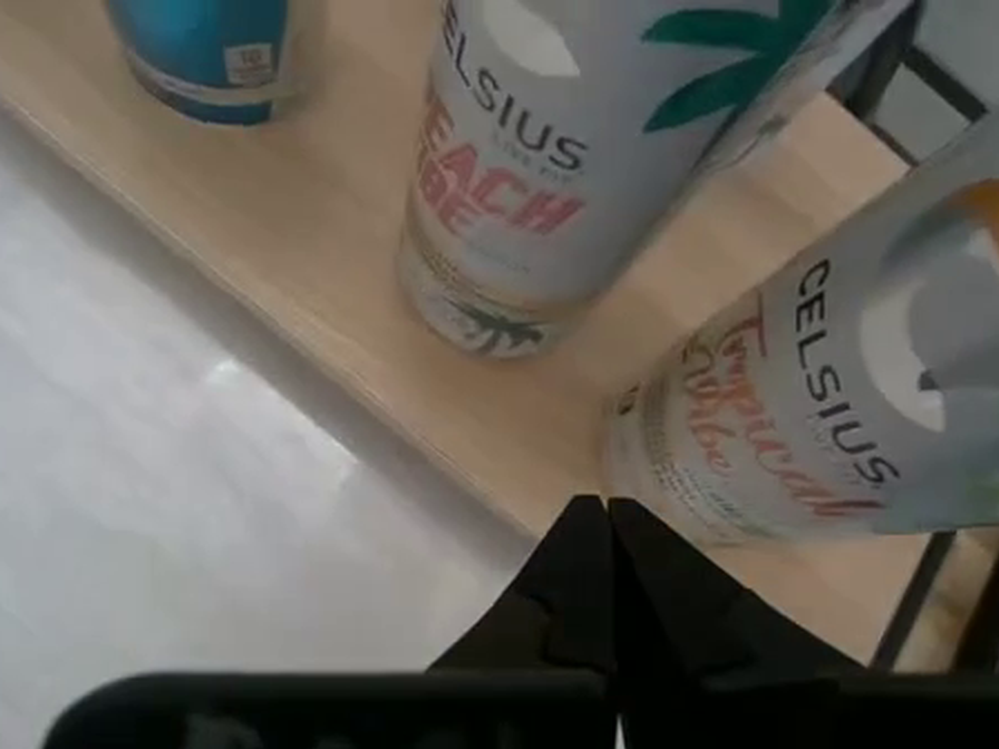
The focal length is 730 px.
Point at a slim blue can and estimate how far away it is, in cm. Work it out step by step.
Pixel: (224, 54)
Edge pixels: (130, 62), (313, 62)
Apparent size = 313 − 130 = 183 px
True size ≈ 4.4 cm
Distance from the camera = focal length × true size / apparent size = 730 × 4.4 / 183 = 17.6 cm
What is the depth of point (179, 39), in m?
0.163
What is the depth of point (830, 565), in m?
0.215
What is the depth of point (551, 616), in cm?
6.8
